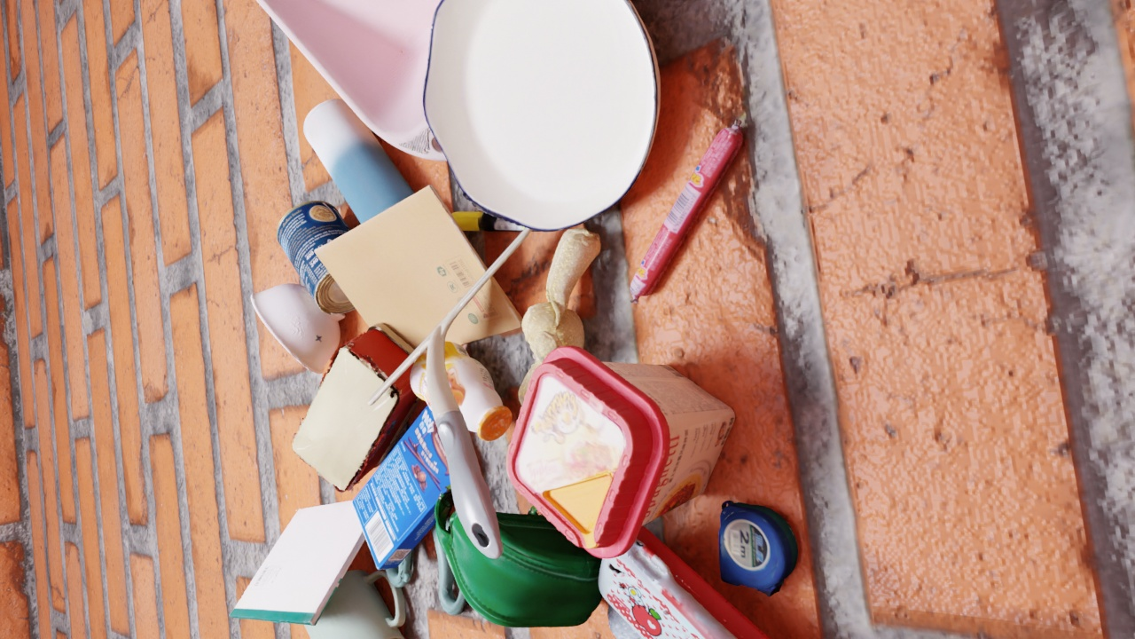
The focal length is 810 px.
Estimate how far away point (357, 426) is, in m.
0.796
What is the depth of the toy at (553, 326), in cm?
65.3
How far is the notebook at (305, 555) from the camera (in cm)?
92.3
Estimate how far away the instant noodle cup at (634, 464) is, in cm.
56.0
